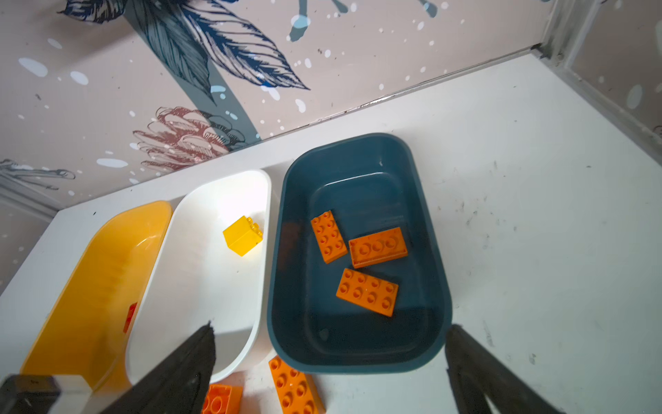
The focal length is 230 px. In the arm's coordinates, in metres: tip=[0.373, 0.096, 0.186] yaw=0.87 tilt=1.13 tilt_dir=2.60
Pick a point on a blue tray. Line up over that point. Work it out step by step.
Blue tray: pixel (358, 365)
Where the gripper would land: (375, 362)
Offset right in the picture ≈ -0.013 m
Offset up in the picture ≈ -0.002 m
Picture right, in the arm's axes = (cos(yaw), sin(yaw)) = (cos(0.87), sin(0.87)) = (0.645, 0.764)
Picture up, in the arm's axes = (-sin(yaw), cos(yaw)) = (-0.764, 0.645)
Move = offset right × picture right + offset up × picture up = -0.013 × (0.645, 0.764) + (-0.002) × (-0.764, 0.645) = (-0.007, -0.011) m
Goal = tip + move = (0.373, 0.096) + (-0.007, -0.011) = (0.366, 0.085) m
Length of the move = √((-0.007)² + (-0.011)²) = 0.013 m
Already lined up (within 0.02 m)? 0.013 < 0.02, so yes
